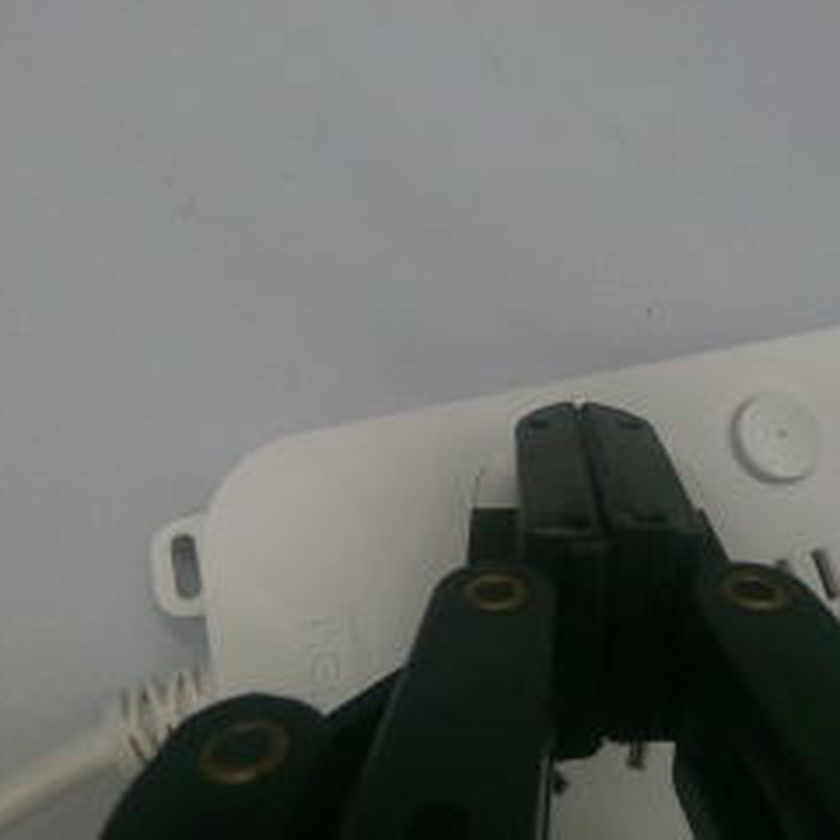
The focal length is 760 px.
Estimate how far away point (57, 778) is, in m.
0.104
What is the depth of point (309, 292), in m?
0.154
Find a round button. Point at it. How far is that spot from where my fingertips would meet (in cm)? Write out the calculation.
Where the fingertips would meet: at (552, 464), depth ≈ 11.2 cm
Round button: at (775, 428), depth ≈ 12.2 cm
Forward = object depth − fingertip depth = 12.2 − 11.2 = 1.0 cm
Right of the fingertips ≈ 3.7 cm
Down from the fingertips ≈ -0.5 cm
Total distance = √(forward² + right² + down²) = √(1.0² + 3.7² + (-0.5)²) = 3.9 cm
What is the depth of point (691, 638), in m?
0.070
